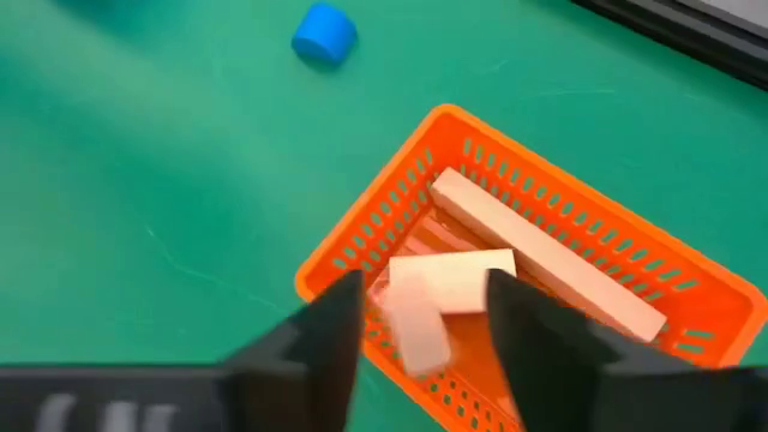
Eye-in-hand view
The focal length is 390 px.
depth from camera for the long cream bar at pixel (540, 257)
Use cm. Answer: I'd say 17.8 cm.
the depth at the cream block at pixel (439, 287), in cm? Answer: I'd say 18.1 cm.
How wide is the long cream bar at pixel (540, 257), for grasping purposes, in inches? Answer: 0.8 in, roughly.
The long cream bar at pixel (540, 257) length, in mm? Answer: Best guess, 117 mm.
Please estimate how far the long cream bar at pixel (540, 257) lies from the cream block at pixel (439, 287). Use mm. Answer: Estimated: 48 mm.
